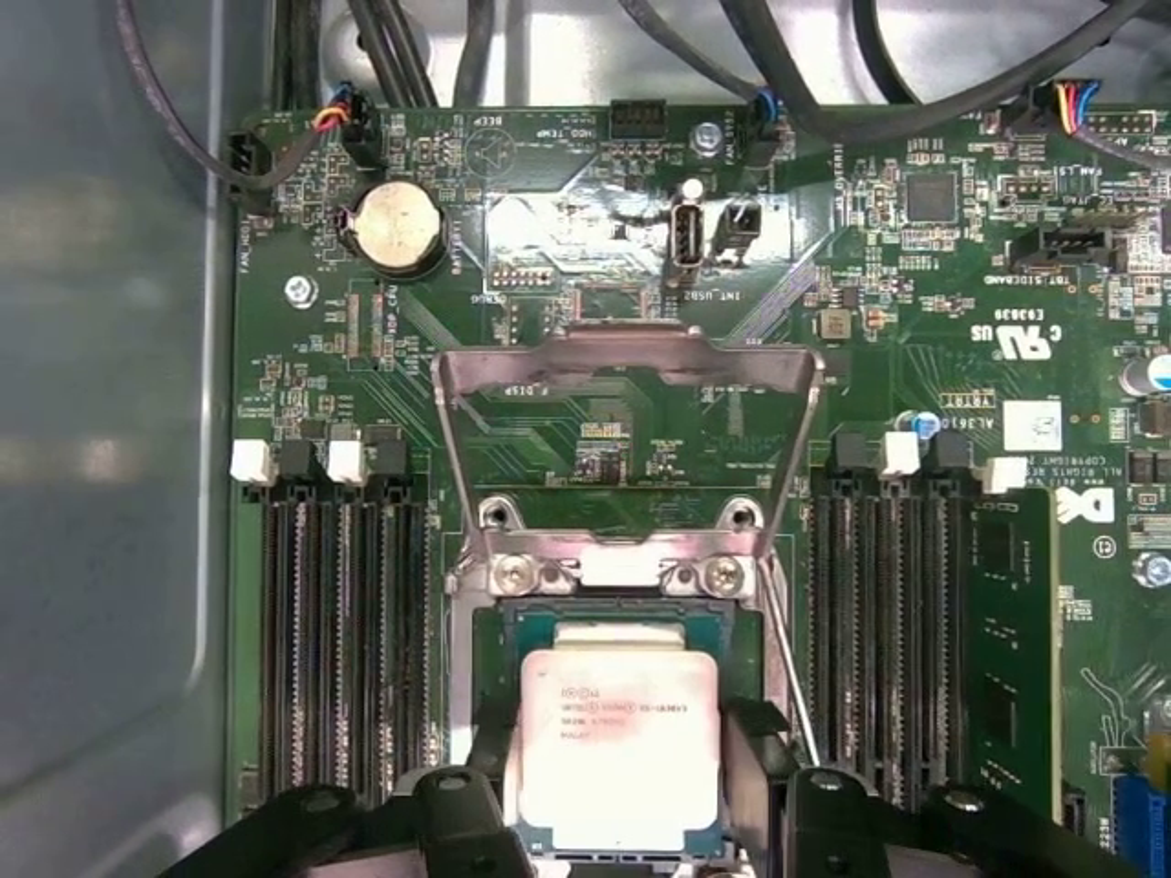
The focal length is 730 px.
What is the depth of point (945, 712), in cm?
16.1
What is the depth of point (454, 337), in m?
0.169
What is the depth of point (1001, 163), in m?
0.167
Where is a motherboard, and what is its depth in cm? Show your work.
Position in the image: (509, 229)
Edge pixels: (695, 753), (715, 106)
Apparent span = sqrt((715 - 695)^2 + (753 - 106)^2) = 647 px
Actual span ≈ 14.7 cm
Depth = focal length * actual span / apparent span = 730 * 14.7 / 647 = 16.6 cm
